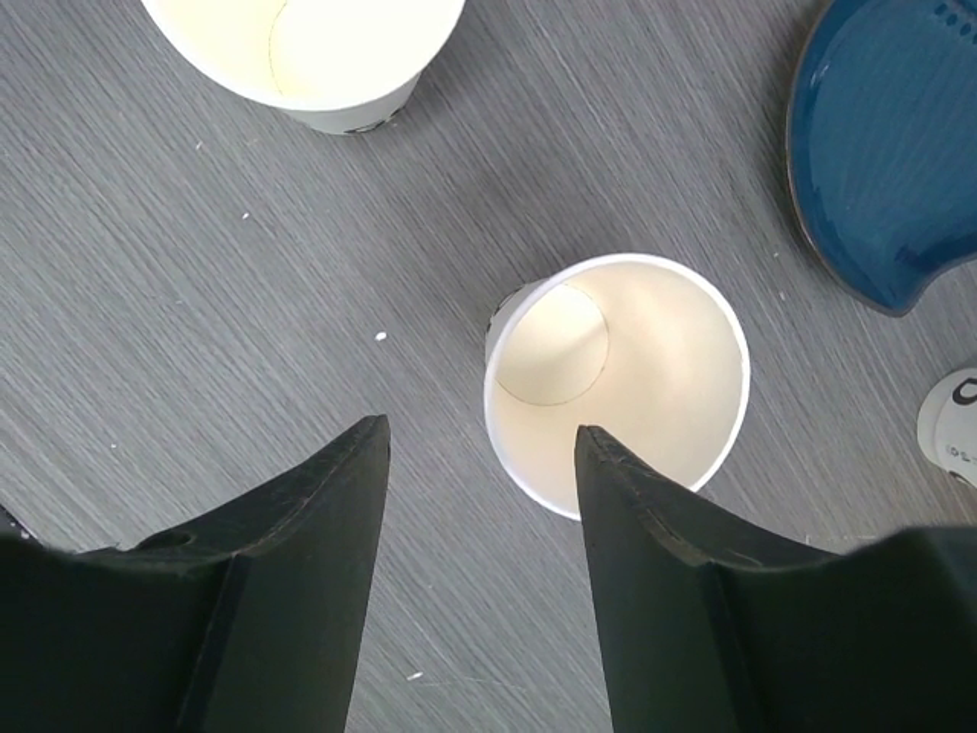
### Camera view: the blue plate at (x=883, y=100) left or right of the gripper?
Right

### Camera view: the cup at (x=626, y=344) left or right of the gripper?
Right

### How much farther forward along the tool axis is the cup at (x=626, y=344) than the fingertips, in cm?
10.4 centimetres

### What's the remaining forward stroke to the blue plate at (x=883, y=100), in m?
0.198 metres

